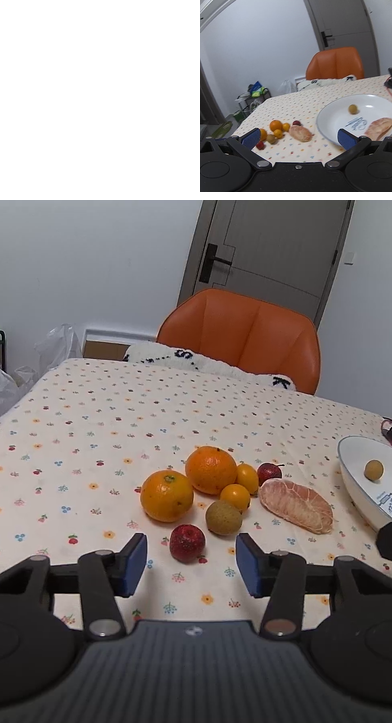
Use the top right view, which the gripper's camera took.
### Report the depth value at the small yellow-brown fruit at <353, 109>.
305 mm or so.

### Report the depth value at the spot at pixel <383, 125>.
198 mm or so.

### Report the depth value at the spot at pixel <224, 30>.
1792 mm or so.

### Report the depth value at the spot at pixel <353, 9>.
1258 mm or so.

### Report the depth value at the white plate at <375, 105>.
280 mm or so.

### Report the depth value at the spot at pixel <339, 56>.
825 mm or so.

